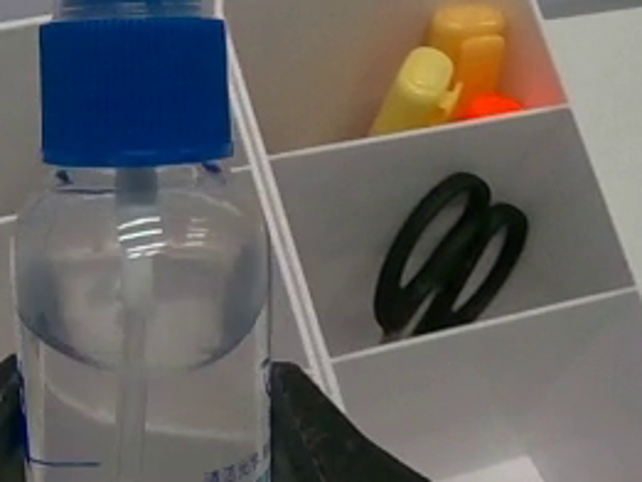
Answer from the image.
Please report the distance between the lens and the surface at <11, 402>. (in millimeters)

119 millimeters

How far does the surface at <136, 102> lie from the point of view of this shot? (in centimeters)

10.5 centimeters

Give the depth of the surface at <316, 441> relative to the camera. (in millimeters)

107 millimeters

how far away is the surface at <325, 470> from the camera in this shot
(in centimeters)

9.8 centimeters

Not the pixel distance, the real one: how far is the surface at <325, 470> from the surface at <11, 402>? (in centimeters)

4.5 centimeters

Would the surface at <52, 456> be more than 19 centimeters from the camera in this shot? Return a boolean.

False

